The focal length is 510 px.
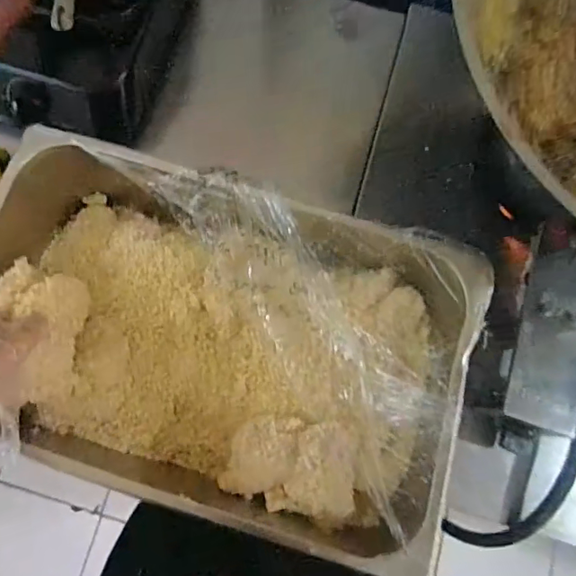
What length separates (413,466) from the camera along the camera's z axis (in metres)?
0.524

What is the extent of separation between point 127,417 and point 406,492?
0.305 m

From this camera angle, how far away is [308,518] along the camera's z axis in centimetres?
54.9

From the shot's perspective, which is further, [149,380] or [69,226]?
[69,226]

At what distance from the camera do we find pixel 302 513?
54.2 cm

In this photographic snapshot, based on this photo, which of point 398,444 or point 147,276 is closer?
point 398,444

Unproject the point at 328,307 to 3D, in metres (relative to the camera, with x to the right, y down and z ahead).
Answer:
(0.044, 0.022, 0.577)

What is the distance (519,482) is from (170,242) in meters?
0.522

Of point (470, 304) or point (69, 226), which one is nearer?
point (470, 304)

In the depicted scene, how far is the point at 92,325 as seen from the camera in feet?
1.844

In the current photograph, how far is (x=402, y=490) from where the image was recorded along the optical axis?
0.525 meters

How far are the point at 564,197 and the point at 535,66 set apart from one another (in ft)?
0.619

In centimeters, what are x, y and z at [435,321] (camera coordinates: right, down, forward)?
(16.8, 3.8, 60.5)

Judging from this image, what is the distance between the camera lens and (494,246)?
75.9 cm

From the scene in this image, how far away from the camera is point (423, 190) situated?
806 millimetres

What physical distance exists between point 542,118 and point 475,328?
218 mm

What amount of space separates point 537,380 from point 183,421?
1.355 ft

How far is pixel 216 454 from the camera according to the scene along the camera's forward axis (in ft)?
1.907

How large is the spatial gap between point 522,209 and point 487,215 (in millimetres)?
51

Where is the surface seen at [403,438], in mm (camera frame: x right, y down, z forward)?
(115, 152, 537)

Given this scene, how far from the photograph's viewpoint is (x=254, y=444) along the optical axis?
538mm
